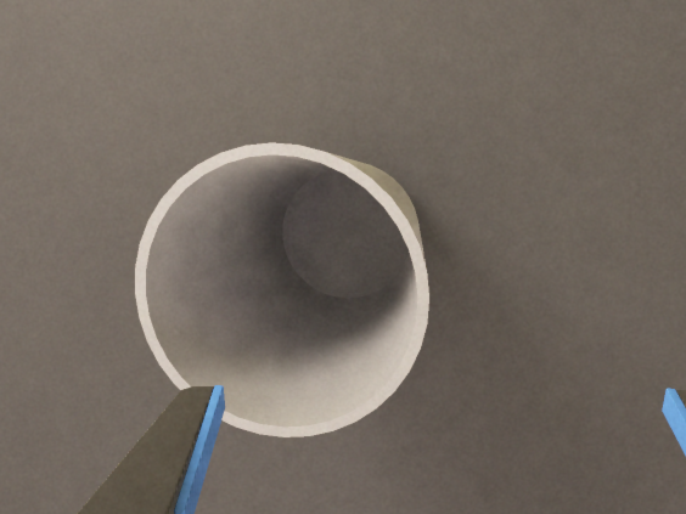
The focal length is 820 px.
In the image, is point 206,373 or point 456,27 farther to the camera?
point 456,27

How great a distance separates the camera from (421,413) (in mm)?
324

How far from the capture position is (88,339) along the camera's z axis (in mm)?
344

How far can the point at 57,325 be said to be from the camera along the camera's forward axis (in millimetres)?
345

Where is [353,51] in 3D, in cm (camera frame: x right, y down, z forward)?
(0.4, -7.6, 30.2)

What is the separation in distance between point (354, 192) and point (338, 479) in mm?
119

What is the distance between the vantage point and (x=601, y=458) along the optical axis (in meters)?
0.31

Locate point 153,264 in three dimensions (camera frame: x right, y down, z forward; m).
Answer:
(-0.051, 0.002, 0.224)

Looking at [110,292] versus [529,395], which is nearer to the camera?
[529,395]

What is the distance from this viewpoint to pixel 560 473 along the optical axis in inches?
12.51

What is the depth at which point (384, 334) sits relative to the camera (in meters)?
0.26

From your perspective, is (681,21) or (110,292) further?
(110,292)

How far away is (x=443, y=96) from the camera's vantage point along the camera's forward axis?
0.30m

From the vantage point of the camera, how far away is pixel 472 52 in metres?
0.29

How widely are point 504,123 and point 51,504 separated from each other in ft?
0.83

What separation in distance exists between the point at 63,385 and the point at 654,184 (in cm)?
25.1

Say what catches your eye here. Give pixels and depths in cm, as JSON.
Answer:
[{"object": "cup", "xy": [285, 287], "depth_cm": 30.3}]
